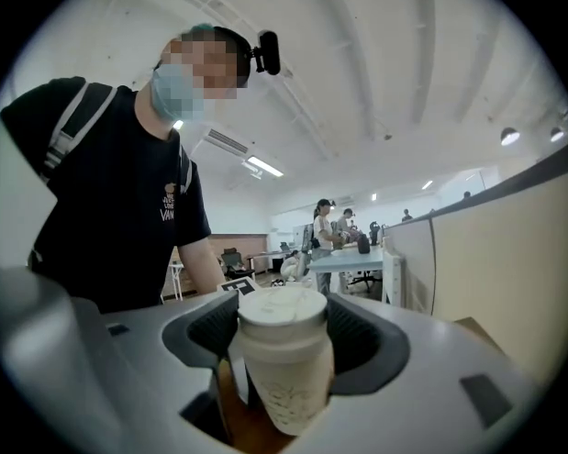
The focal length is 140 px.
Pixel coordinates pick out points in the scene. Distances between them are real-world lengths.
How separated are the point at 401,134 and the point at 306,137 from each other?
8.771 feet

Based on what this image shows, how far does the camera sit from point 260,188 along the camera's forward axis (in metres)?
5.024

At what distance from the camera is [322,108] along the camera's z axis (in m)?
2.288

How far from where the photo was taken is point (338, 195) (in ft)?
12.555

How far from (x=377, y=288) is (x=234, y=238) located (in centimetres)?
374.6

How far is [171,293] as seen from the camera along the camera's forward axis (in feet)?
8.118

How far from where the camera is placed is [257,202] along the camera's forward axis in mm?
4858

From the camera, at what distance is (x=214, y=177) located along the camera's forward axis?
3.701 metres

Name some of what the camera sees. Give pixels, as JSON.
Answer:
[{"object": "bottle wall", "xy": [286, 393]}, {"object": "lid", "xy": [283, 304]}]

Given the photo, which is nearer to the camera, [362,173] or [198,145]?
[198,145]

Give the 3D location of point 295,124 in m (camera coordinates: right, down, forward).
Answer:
(0.265, -2.287, 2.658)

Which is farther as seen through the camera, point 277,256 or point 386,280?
point 277,256

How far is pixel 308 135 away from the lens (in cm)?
301.7

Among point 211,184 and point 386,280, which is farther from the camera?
point 211,184

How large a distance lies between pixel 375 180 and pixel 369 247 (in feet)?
9.230

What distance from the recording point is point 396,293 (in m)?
0.488

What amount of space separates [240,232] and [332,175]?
3.296 meters

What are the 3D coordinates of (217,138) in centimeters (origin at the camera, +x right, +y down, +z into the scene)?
(-115.7, -153.9, 204.8)
